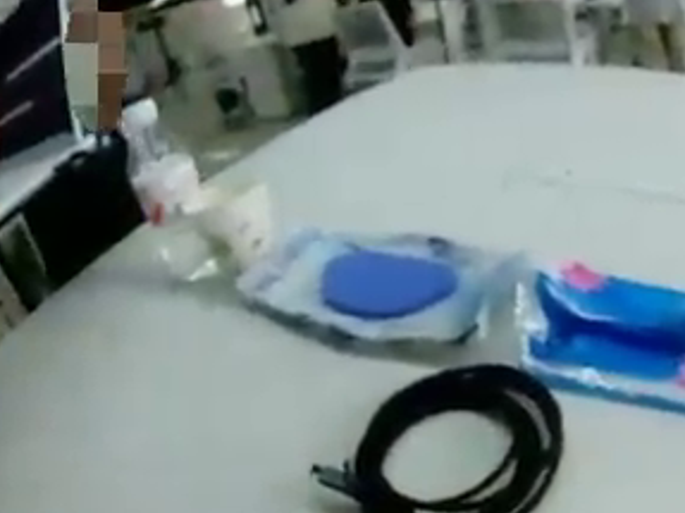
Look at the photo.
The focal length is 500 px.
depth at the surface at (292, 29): 116in
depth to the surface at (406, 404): 10in
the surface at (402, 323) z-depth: 13in
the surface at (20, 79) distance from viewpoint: 23in
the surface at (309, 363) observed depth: 13in
